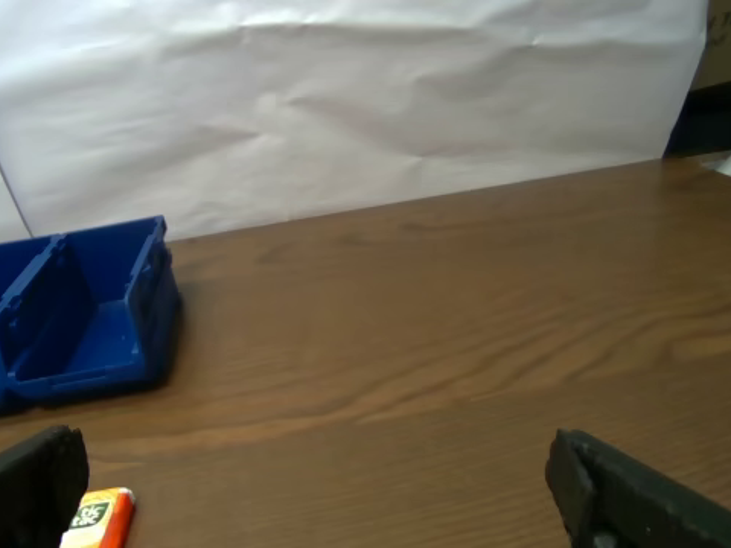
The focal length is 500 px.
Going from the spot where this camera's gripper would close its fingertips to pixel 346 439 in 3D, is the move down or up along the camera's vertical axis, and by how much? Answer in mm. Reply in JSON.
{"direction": "down", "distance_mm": 73}

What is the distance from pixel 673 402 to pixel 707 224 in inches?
10.92

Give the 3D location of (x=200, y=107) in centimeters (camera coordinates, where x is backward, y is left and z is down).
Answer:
(-51.8, 17.6, -17.8)

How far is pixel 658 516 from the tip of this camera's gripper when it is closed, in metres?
0.056

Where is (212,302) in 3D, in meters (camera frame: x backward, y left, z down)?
(-0.467, 0.147, 0.027)

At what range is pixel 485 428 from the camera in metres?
0.314

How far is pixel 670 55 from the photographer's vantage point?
60.1 cm

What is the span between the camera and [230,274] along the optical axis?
1.679 ft

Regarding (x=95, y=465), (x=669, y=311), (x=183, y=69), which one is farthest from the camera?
(x=183, y=69)

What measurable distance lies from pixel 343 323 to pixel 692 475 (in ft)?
0.813

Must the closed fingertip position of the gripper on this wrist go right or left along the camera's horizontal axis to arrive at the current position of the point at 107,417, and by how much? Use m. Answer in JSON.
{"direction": "left", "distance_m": 0.178}

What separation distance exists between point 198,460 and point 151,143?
36.4 cm

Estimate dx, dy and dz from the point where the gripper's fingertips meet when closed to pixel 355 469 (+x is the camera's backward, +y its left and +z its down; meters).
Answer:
(-0.195, -0.002, 0.084)

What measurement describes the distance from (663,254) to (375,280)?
0.261 meters

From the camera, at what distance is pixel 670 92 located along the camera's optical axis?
0.623 m

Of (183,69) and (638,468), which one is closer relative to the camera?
(638,468)

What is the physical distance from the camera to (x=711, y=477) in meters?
0.277

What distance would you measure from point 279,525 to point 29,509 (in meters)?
0.215

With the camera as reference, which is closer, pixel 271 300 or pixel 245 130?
pixel 271 300

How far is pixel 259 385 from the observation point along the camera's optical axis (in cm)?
36.2

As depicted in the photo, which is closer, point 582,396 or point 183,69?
point 582,396

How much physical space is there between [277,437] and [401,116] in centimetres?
38.8

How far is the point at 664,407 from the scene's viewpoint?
321 millimetres

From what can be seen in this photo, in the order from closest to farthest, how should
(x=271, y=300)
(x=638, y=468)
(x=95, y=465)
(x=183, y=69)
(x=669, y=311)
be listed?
(x=638, y=468)
(x=95, y=465)
(x=669, y=311)
(x=271, y=300)
(x=183, y=69)

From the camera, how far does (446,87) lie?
56.1cm

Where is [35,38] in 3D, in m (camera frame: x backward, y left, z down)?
(-0.460, 0.323, -0.231)

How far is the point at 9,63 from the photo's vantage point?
46.5 cm
